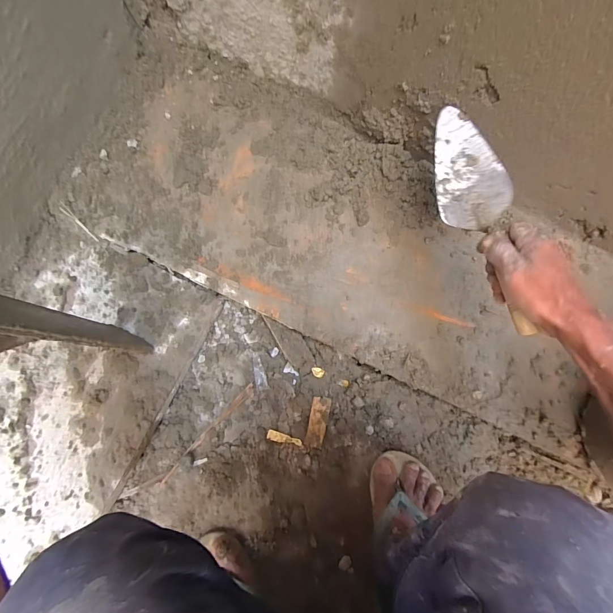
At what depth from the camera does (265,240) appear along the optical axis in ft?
1.86

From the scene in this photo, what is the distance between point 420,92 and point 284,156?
0.739 ft

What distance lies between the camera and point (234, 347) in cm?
59.3

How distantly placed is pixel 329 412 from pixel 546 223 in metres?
0.48

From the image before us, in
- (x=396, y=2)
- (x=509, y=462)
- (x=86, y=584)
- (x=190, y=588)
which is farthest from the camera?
(x=509, y=462)

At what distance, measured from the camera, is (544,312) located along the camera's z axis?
1.161 feet

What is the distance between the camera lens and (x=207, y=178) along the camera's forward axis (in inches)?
22.59

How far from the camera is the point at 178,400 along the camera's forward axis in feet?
1.88

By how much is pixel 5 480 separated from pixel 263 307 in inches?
17.66

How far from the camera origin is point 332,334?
0.55m

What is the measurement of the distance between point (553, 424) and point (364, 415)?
296 millimetres

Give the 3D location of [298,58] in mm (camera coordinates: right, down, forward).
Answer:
(-13, -381, 533)

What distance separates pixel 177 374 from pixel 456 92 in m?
0.56

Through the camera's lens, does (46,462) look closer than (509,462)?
Yes

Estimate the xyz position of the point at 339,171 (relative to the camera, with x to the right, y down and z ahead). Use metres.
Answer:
(0.056, -0.226, 0.581)

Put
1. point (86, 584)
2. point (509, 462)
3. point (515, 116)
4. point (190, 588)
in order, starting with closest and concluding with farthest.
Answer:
1. point (86, 584)
2. point (190, 588)
3. point (515, 116)
4. point (509, 462)

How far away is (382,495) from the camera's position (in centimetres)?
53.8

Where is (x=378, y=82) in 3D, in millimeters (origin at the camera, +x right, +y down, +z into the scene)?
(101, -317, 491)

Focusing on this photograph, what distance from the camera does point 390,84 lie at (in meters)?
0.48

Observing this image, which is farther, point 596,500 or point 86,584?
point 596,500

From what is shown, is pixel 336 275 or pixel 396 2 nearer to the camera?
pixel 396 2

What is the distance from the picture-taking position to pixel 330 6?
17.10 inches

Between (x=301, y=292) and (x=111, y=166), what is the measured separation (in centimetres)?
37.9
